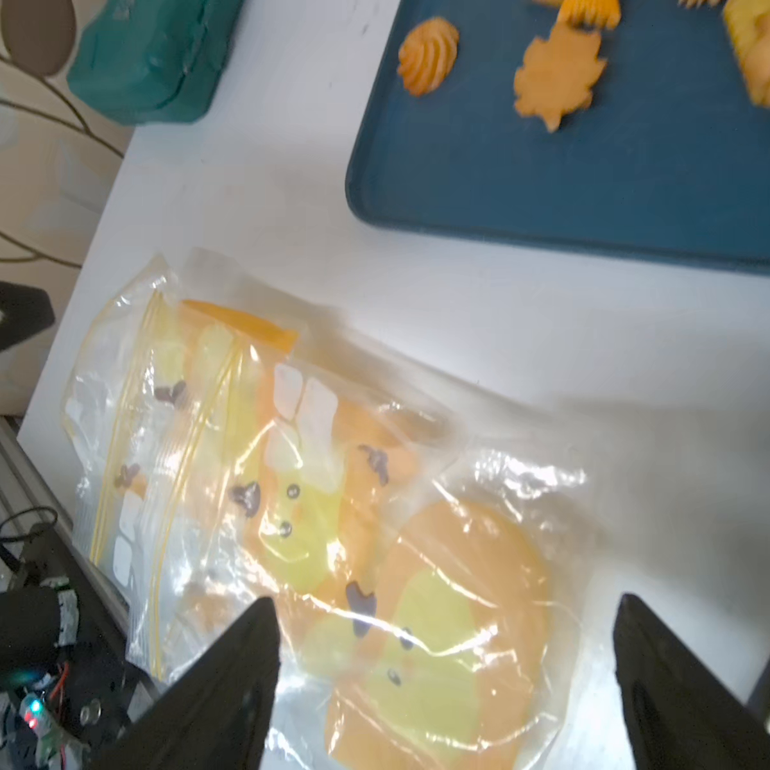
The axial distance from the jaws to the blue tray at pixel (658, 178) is 5.5 in.
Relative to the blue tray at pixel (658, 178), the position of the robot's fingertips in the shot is lower.
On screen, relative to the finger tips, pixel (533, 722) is lower.
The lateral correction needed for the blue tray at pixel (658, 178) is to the right.
